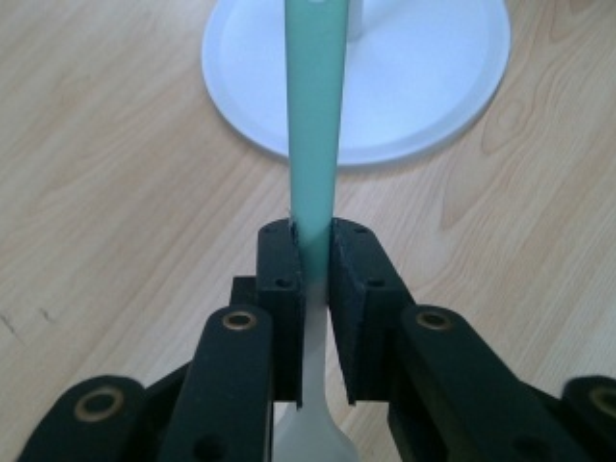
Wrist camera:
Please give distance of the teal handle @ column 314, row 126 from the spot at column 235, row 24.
Somewhere around 26.2 centimeters.
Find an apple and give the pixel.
The camera can't see the apple from here.
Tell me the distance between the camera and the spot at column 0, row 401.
23.2 centimeters.
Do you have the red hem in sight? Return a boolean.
False
